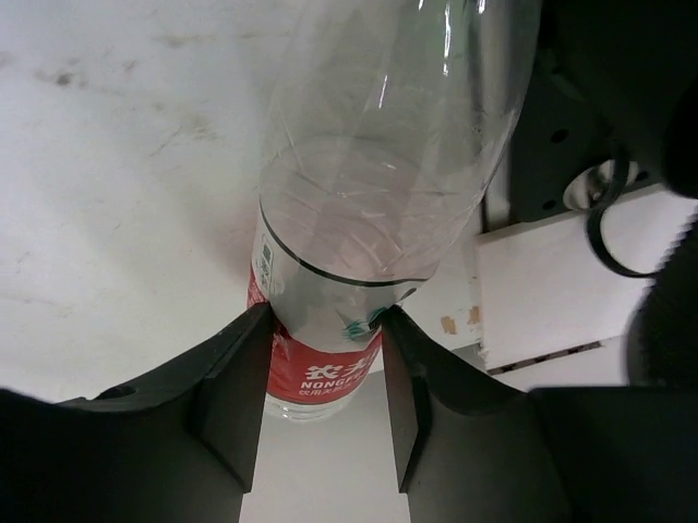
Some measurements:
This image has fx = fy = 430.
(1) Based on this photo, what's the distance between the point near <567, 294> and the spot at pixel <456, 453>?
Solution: 240 mm
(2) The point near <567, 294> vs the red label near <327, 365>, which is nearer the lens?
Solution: the red label
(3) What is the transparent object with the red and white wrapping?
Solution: A plastic water bottle
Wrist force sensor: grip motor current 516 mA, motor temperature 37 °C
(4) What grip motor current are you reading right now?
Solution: My grip motor current is 516 mA.
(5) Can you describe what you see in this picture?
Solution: A clear plastic bottle with a red and white label is between my two black gripper fingers, with a scuffed white surface behind it.
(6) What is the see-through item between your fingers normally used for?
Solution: Holding drinking water
